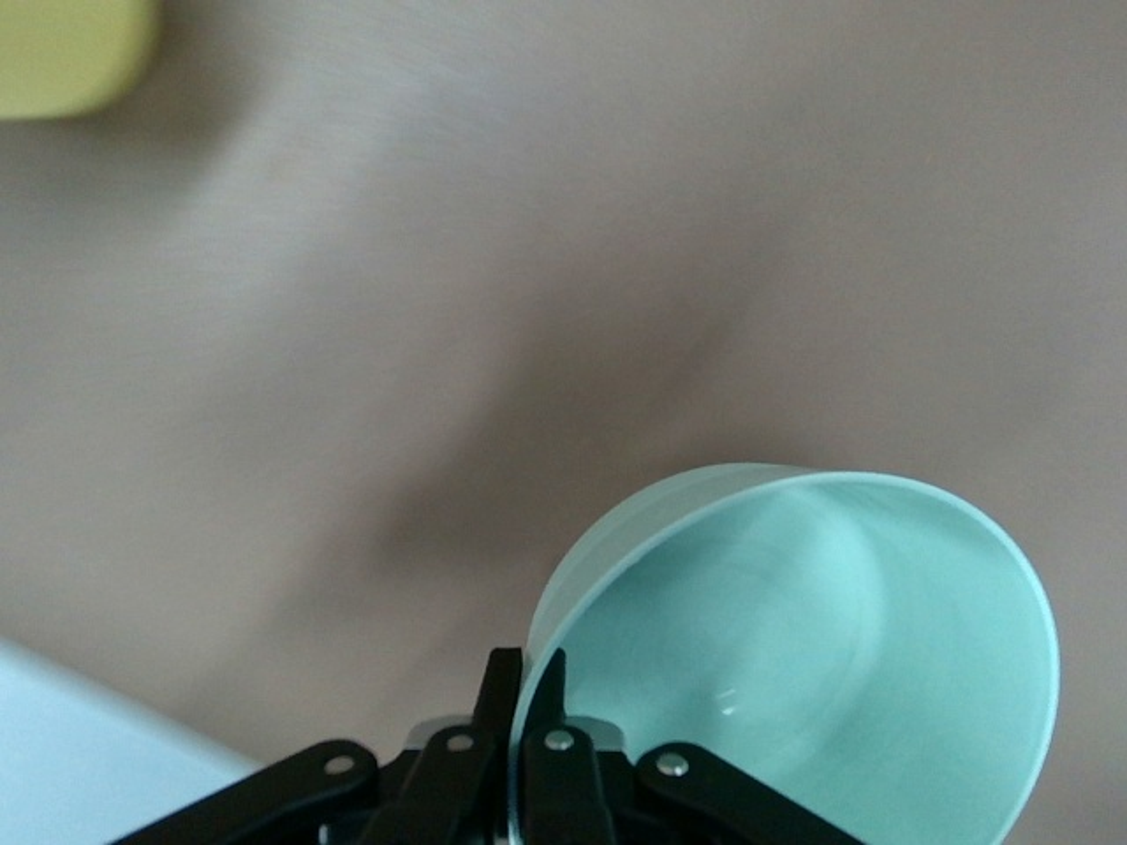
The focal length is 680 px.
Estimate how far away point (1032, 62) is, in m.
0.196
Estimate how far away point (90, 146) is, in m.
0.161
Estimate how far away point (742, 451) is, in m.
0.218
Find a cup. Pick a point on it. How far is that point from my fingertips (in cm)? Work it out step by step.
Where the fingertips would meet: at (526, 688), depth ≈ 16.4 cm
Cup: at (842, 632), depth ≈ 18.8 cm
Forward = object depth - fingertip depth = 18.8 - 16.4 = 2.4 cm
Right of the fingertips ≈ 8.6 cm
Down from the fingertips ≈ -0.6 cm
Distance = √(forward² + right² + down²) = √(2.4² + 8.6² + (-0.6)²) = 8.9 cm
